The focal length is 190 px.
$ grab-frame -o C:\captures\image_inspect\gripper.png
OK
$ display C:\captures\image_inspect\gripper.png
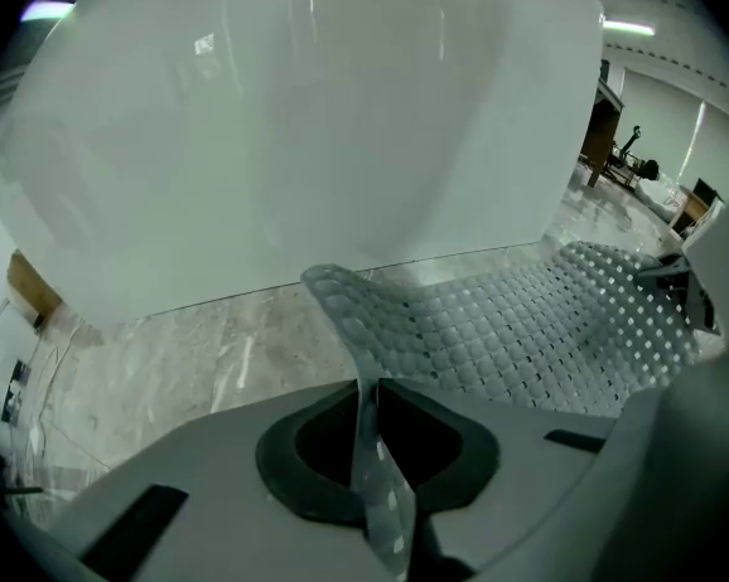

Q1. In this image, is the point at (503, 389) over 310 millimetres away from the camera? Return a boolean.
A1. false

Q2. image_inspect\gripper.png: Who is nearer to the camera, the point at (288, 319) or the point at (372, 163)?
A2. point at (372, 163)

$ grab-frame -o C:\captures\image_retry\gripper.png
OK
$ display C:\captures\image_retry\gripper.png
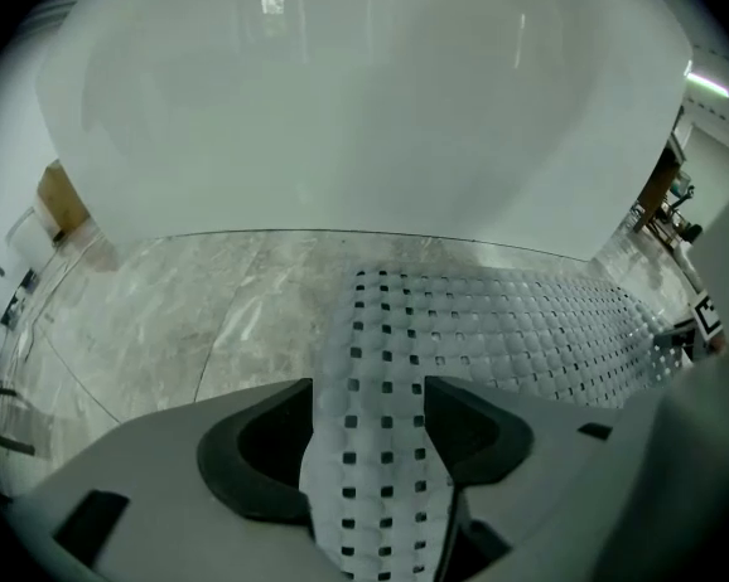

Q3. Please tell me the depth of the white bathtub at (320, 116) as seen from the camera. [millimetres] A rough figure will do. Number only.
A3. 164

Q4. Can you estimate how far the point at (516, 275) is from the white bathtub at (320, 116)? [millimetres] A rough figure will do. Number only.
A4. 344

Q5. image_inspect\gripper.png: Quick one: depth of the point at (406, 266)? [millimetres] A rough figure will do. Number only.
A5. 340

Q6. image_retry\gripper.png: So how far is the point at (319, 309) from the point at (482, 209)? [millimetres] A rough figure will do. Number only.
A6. 274

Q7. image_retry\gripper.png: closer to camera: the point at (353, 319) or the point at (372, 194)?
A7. point at (353, 319)

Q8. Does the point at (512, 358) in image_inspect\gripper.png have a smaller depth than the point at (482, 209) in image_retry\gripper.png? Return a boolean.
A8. true

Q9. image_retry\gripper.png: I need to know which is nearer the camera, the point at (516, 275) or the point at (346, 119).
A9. point at (346, 119)

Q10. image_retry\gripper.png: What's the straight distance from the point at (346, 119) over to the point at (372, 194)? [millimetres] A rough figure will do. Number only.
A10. 104

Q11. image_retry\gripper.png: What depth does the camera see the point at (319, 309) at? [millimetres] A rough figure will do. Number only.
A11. 214

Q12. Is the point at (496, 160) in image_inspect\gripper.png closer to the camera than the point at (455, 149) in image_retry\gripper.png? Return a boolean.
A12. false

